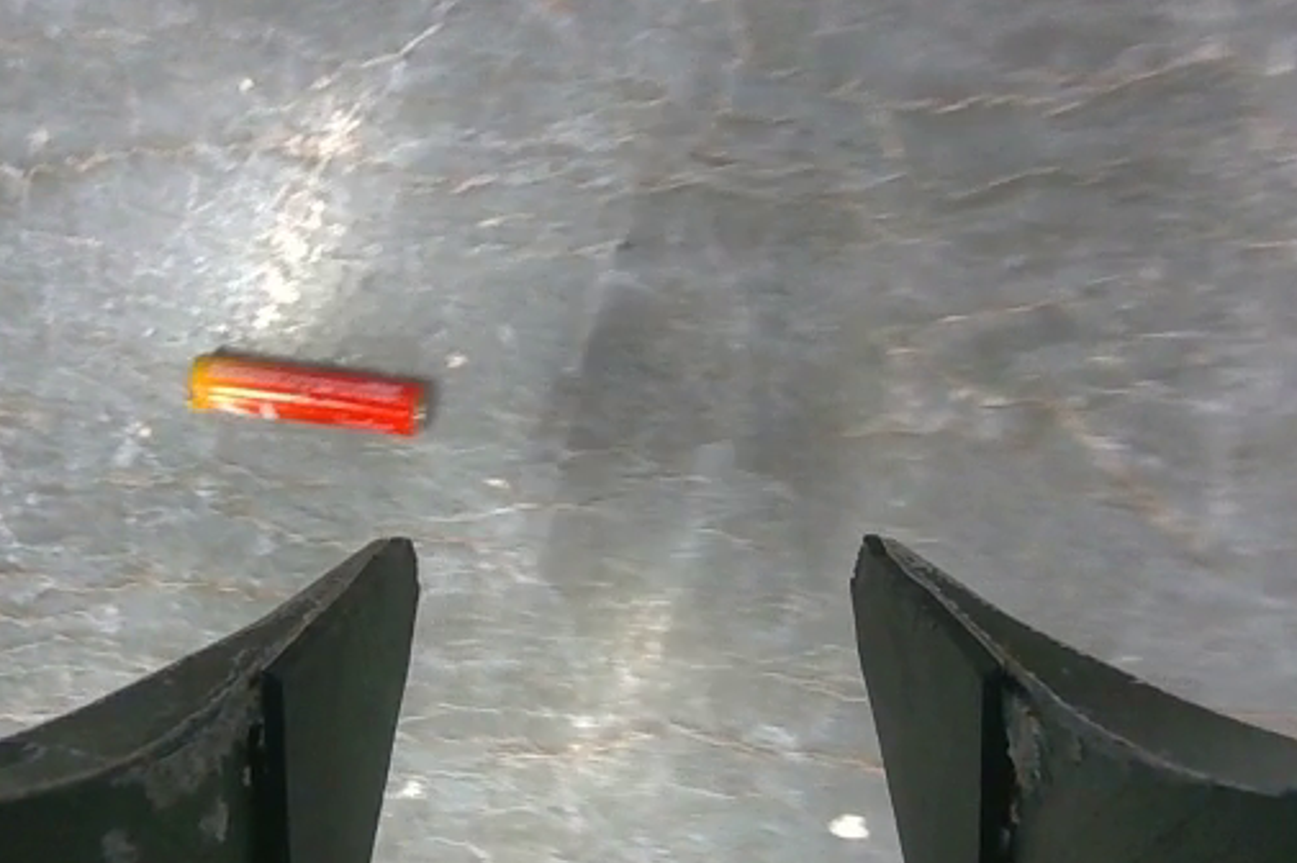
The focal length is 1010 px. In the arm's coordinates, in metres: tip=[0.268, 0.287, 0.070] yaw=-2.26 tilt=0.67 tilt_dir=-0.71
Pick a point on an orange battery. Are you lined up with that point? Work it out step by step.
Orange battery: pixel (224, 381)
Where the gripper would land, going straight down: (625, 472)
Offset right in the picture ≈ -0.078 m
Offset up in the picture ≈ 0.020 m
Picture right, in the arm's axes = (cos(yaw), sin(yaw)) = (cos(-2.26), sin(-2.26)) = (-0.636, -0.772)
Picture up, in the arm's axes = (-sin(yaw), cos(yaw)) = (0.772, -0.636)
Move = offset right · picture right + offset up · picture up = -0.078 · (-0.636, -0.772) + 0.020 · (0.772, -0.636) = (0.065, 0.047) m
Target = tip + move = (0.268, 0.287) + (0.065, 0.047) = (0.333, 0.334) m
Distance to move = √(0.065² + 0.047²) = 0.080 m
Lined up (within 0.02 m)? 0.080 ≥ 0.02, so no
